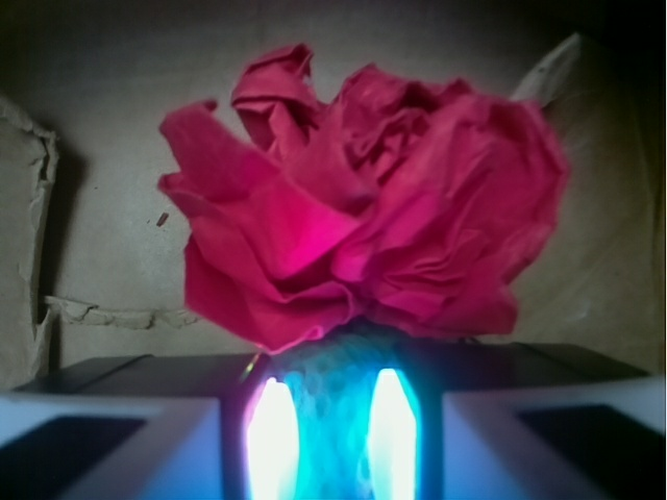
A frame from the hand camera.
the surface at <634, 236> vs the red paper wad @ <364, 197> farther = surface at <634, 236>
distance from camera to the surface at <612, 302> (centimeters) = 7.7
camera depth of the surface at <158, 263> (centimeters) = 8.3
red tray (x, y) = Not found
